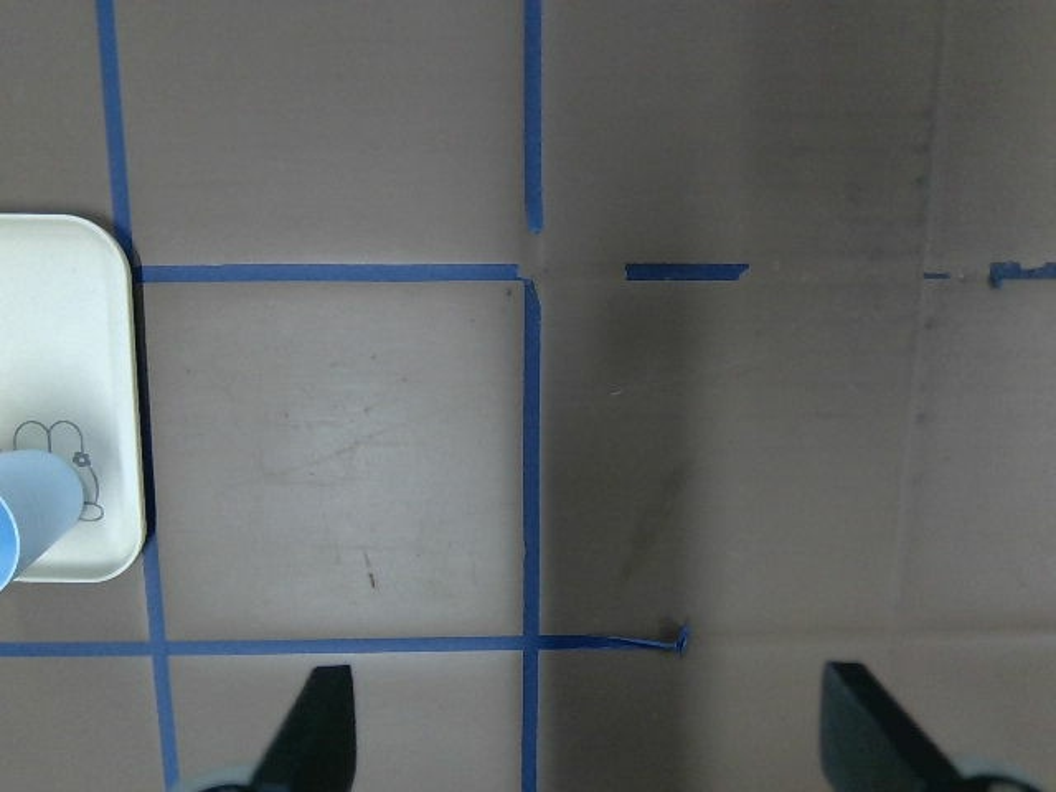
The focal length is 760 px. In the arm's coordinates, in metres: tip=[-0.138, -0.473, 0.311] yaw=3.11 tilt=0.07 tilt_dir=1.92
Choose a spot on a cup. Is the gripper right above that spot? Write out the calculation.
Cup: at (42, 494)
Going straight down, the gripper lands at: (538, 404)
Gap right in the picture ≈ -0.281 m
Gap up in the picture ≈ -0.039 m
Picture right, in the arm's axes = (cos(yaw), sin(yaw)) = (cos(3.11), sin(3.11)) = (-1.000, 0.032)
Picture up, in the arm's axes = (-sin(yaw), cos(yaw)) = (-0.032, -1.000)
Move = gap right × picture right + gap up × picture up = -0.281 × (-1.000, 0.032) + (-0.039) × (-0.032, -1.000) = (0.282, 0.030) m
Target = tip + move = (-0.138, -0.473) + (0.282, 0.030) = (0.144, -0.443) m
Distance to move = √(0.282² + 0.030²) = 0.284 m
Lined up (within 0.02 m)? 0.284 ≥ 0.02, so no
